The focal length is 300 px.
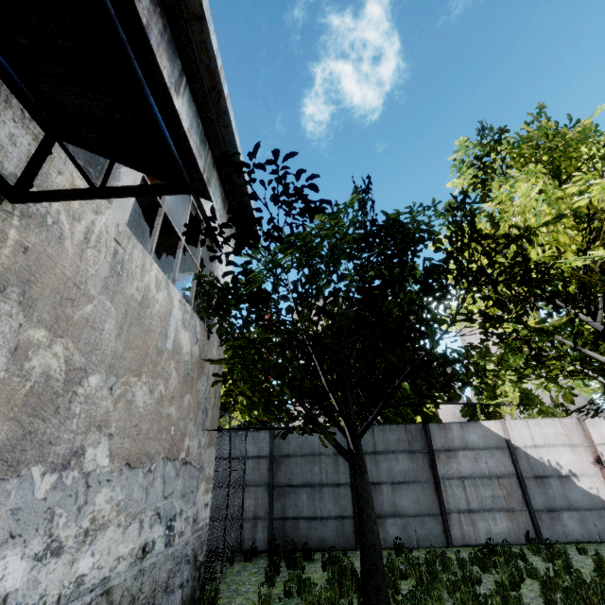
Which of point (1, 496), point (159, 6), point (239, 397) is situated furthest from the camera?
point (239, 397)

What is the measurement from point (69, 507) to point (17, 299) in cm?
207

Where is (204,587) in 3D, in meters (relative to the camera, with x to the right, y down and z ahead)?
(-2.15, 6.26, 6.64)

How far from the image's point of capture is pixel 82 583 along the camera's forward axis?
3062mm

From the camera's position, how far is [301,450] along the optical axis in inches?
438

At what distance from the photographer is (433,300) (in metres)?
5.14

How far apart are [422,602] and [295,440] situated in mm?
6361

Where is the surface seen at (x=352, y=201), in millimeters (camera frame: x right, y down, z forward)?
(447, -907, 2727)

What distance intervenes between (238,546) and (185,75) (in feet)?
43.1

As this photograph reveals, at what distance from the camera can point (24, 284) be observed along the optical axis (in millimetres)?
2586

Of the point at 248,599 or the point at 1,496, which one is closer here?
the point at 1,496

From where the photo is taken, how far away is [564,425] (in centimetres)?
1127

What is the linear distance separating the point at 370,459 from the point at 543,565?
5.00 m

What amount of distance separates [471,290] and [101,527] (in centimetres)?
620

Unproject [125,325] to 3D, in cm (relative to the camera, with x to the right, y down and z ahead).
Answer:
(-233, 30, 397)

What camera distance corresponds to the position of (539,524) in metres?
9.92

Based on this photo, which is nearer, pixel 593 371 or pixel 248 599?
pixel 593 371

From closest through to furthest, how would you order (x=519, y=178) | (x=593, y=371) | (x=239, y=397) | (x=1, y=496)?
(x=1, y=496)
(x=593, y=371)
(x=519, y=178)
(x=239, y=397)

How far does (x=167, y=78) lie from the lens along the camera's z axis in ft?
18.5

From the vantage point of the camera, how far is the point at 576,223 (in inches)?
205

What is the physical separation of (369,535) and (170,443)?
3.54 m

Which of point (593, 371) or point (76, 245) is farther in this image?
point (593, 371)

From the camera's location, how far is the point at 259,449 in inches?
446
